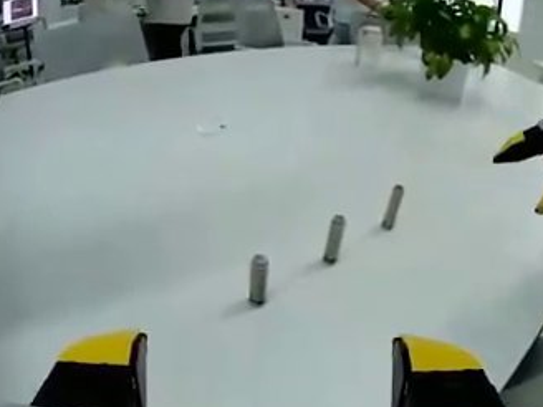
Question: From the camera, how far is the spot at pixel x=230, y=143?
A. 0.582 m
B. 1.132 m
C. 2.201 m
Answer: A.

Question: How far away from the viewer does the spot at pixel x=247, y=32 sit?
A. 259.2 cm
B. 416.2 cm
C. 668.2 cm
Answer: A.

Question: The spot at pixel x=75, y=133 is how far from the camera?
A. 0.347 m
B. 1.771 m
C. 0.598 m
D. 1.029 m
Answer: C.

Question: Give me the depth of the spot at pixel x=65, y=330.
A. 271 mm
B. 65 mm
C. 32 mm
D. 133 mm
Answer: A.

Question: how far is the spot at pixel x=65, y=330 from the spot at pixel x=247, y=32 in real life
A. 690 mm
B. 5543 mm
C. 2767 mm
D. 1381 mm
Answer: C.

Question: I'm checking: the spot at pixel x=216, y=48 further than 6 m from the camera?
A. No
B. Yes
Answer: A.

